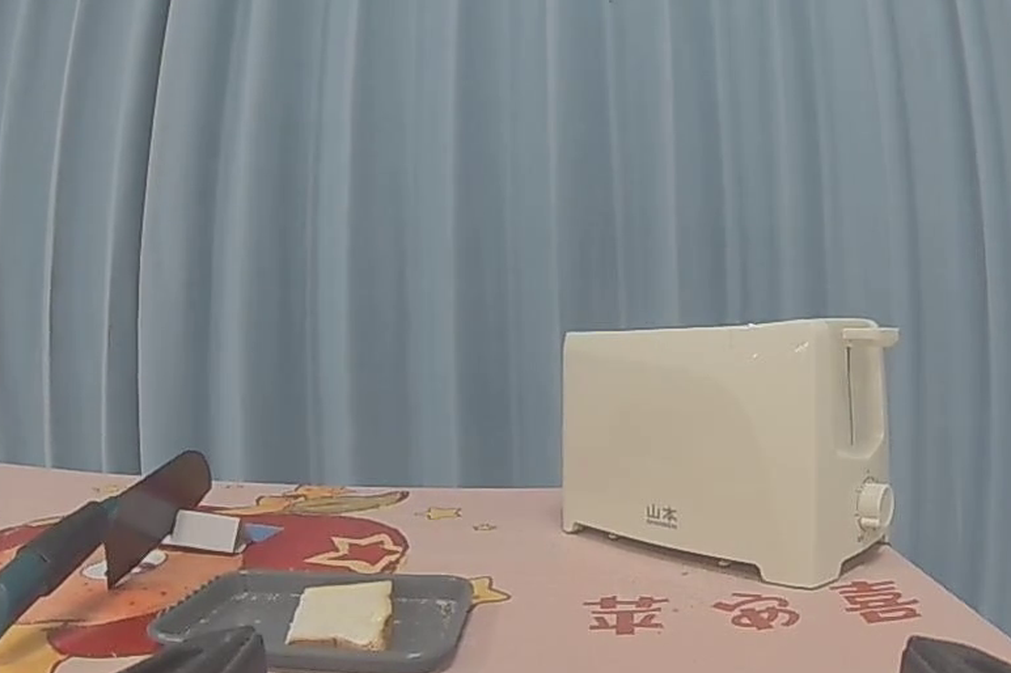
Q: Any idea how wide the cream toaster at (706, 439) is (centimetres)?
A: 14.9 centimetres
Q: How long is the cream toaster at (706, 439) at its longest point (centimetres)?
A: 23.6 centimetres
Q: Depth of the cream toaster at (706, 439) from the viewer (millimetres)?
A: 430 millimetres
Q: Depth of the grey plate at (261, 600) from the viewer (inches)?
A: 14.3 inches
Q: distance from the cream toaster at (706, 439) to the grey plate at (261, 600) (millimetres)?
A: 290 millimetres
